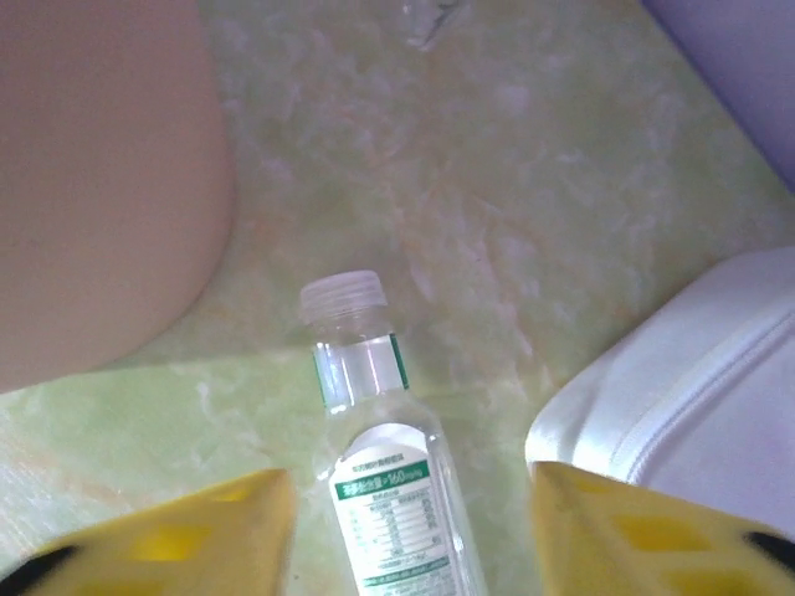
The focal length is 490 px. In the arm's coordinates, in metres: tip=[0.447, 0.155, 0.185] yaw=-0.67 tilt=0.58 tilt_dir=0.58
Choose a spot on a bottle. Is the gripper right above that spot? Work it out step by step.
Bottle: pixel (388, 472)
Where the gripper would land: (350, 413)
Gap right in the image ≈ 0.013 m
Gap up in the image ≈ -0.021 m
Image right, in the arm's axes = (cos(yaw), sin(yaw)) = (cos(-0.67), sin(-0.67)) = (0.784, -0.621)
Image up, in the arm's axes = (-sin(yaw), cos(yaw)) = (0.621, 0.784)
Move = gap right * image right + gap up * image up = 0.013 * (0.784, -0.621) + (-0.021) * (0.621, 0.784) = (-0.003, -0.025) m
New position = tip + move = (0.447, 0.155) + (-0.003, -0.025) = (0.444, 0.130) m
Distance to move = sqrt((-0.003)^2 + (-0.025)^2) = 0.025 m
Lined up (within 0.02 m)? 0.025 >= 0.02, so no
